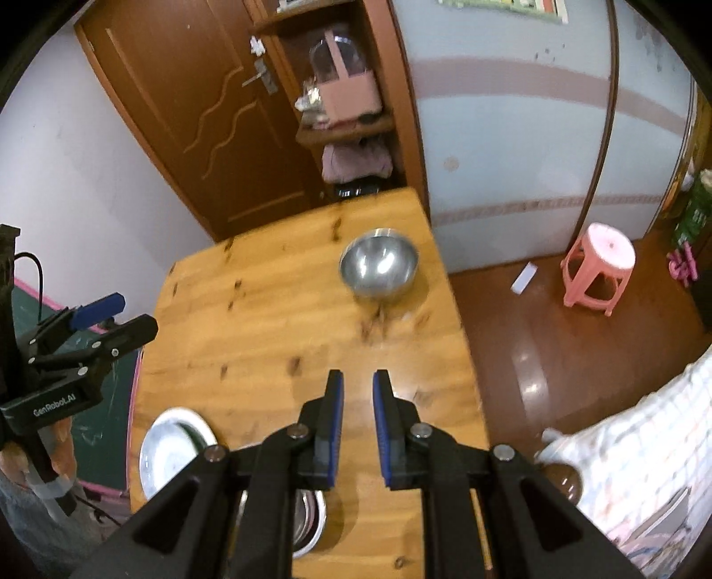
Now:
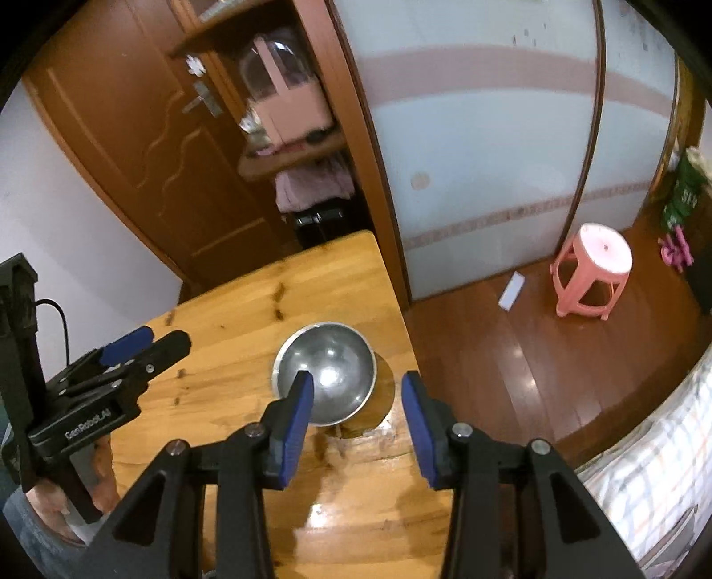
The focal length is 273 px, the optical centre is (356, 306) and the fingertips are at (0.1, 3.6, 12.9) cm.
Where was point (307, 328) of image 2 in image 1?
[367, 238]
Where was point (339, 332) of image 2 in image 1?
[393, 240]
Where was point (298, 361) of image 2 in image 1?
[359, 257]
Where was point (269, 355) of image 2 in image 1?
[328, 264]
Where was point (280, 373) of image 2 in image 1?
[342, 266]
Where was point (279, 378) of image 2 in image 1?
[342, 270]
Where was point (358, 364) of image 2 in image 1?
[406, 261]
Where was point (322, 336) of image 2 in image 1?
[379, 242]
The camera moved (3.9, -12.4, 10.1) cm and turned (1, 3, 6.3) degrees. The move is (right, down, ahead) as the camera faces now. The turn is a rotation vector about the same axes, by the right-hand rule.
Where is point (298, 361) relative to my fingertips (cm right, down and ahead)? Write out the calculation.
In image 1: (359, 257)
Lens distortion: small
Corrected for the turn = (359, 257) rotated by (-1, -3, -6.3) degrees = (340, 263)
Disparity in y = 263 − 361 = -98 px
Pixels from centre = 263 − 306 = -43 px
Depth = (focal length × move down − pixels from centre × move ahead) ÷ disparity = (273 × (-12.4) − (-43) × 10.1) ÷ (-98) = (-3385.2 − (-434.3)) ÷ (-98) = -2950.9 ÷ (-98) = 30.1 cm
Right of the camera ≈ -6.6 cm
Down from the camera ≈ 6.3 cm
From the fingertips = (right, down, depth) − fingertips = (-6.6, 6.3, 30.1) − (0.1, 3.6, 12.9) = (-6.7, 2.7, 17.2) cm
Would closing now pinch that exact spot? no
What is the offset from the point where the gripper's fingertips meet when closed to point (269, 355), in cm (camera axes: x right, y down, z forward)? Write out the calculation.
In image 1: (328, 264)
Lens distortion: small
Corrected for the turn = (328, 264) rotated by (-1, -3, -6.3) degrees = (309, 273)
Disparity in y = 273 − 355 = -82 px
Pixels from centre = 273 − 306 = -33 px
Depth = (focal length × move down − pixels from centre × move ahead) ÷ disparity = (273 × (-12.4) − (-33) × 10.1) ÷ (-82) = (-3385.2 − (-333.3)) ÷ (-82) = -3051.9 ÷ (-82) = 37.2 cm
Right of the camera ≈ -12.5 cm
Down from the camera ≈ 6.9 cm
From the fingertips = (right, down, depth) − fingertips = (-12.5, 6.9, 37.2) − (0.1, 3.6, 12.9) = (-12.6, 3.3, 24.3) cm
Would closing now pinch that exact spot? no
